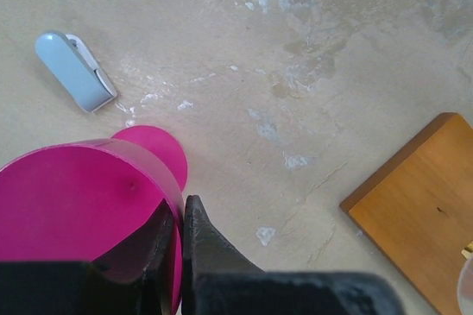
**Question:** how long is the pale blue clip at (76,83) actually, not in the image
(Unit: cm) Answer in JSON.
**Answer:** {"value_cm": 6.4}

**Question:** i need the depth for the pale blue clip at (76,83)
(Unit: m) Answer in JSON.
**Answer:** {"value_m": 0.245}

